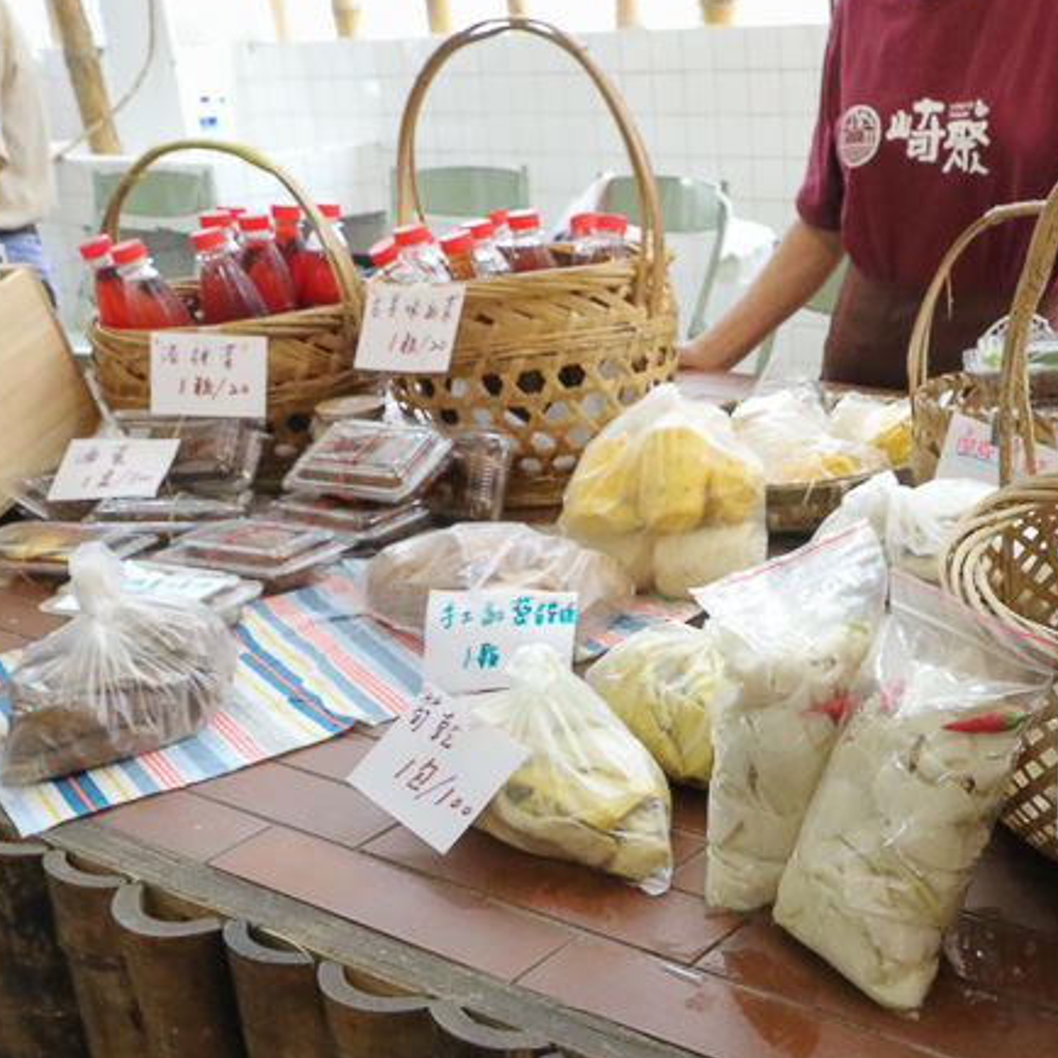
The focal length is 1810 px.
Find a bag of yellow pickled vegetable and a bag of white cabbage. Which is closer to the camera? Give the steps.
Bag of yellow pickled vegetable: pixel (576, 776), depth ≈ 105.3 cm
Bag of white cabbage: pixel (912, 791), depth ≈ 89.2 cm
Comparison: 89.2 < 105.3
Closer: bag of white cabbage
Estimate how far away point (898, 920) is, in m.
0.903
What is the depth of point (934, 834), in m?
0.890
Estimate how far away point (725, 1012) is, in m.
0.928
